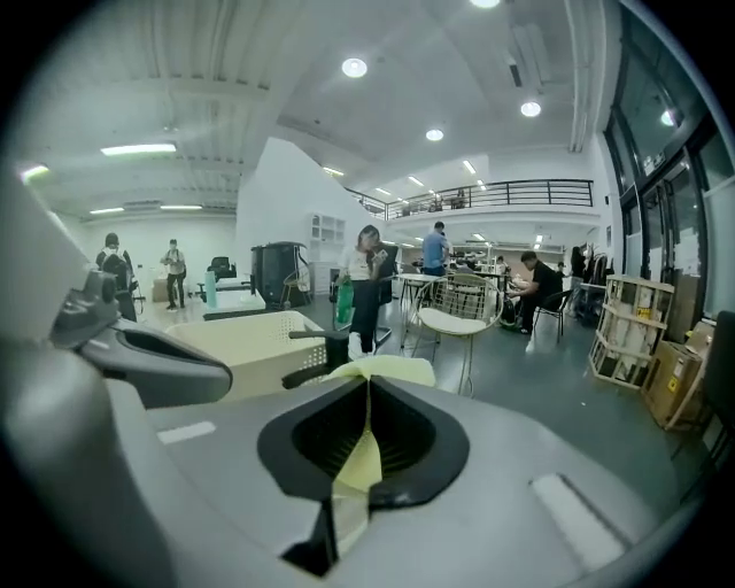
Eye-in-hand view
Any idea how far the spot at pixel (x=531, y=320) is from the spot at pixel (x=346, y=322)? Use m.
About 2.306 m.
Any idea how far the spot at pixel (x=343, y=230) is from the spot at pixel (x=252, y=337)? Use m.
About 4.387 m.
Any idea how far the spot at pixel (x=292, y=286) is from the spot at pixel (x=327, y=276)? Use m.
About 1.357 m.
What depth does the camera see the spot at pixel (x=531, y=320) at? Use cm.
That's 175.0 cm.
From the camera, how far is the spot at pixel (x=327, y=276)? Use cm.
The depth is 386.5 cm.
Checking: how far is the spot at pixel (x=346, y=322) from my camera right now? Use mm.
Its depth is about 1409 mm.
